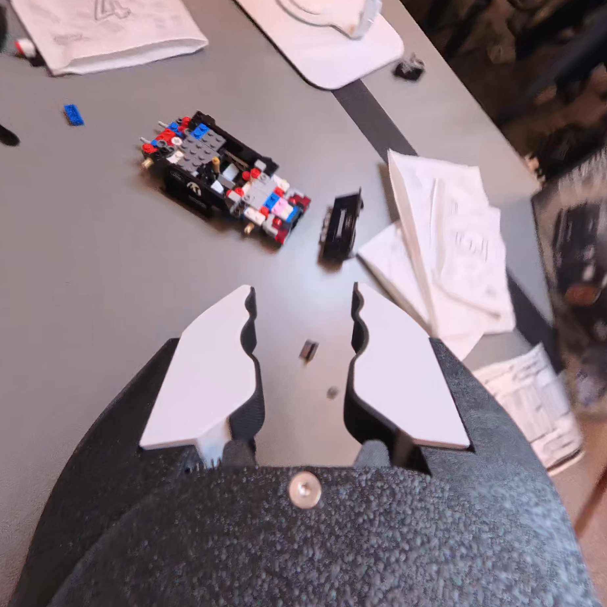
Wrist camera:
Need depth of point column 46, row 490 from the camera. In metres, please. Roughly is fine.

Approximately 0.17 metres.

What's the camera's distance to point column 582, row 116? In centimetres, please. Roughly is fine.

Approximately 170 centimetres.

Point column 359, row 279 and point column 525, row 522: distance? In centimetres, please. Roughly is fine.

Approximately 21 centimetres.

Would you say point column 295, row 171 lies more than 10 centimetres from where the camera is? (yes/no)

Yes.

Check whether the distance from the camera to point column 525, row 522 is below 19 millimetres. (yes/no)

No.

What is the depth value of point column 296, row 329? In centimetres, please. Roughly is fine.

Approximately 23 centimetres.

